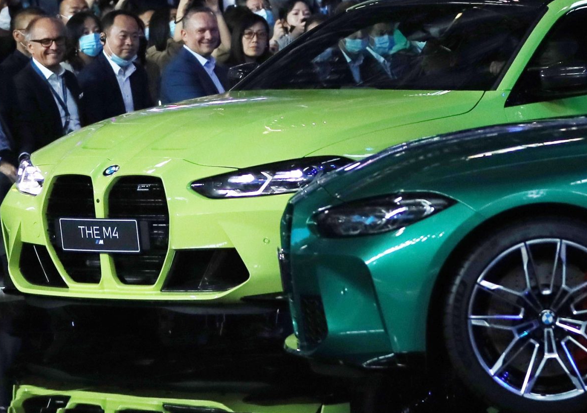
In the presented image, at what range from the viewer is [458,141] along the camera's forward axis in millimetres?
7064

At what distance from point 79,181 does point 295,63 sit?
154 centimetres

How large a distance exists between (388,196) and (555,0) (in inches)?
110

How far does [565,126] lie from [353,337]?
1.07 metres

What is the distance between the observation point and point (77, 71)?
12.2 m

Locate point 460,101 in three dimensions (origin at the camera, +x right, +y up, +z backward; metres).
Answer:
(0.72, 0.45, -8.52)

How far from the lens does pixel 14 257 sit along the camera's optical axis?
8.93 m

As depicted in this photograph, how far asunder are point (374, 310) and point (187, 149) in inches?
74.5

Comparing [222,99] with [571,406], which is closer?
[571,406]

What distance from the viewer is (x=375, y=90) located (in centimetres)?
890

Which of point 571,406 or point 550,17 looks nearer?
point 571,406

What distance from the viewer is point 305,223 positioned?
22.9 ft

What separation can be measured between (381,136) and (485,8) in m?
1.39

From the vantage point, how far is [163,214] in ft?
27.0

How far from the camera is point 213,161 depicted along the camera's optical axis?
8.19 meters

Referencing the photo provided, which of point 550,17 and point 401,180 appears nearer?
point 401,180

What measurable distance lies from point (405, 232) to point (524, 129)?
70cm

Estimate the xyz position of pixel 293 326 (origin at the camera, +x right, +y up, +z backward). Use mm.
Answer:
(0, -446, -7382)

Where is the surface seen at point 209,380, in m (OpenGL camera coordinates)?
(-0.34, -0.70, -7.95)

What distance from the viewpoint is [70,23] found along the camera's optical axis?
12578 millimetres

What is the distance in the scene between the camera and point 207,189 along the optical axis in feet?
26.6
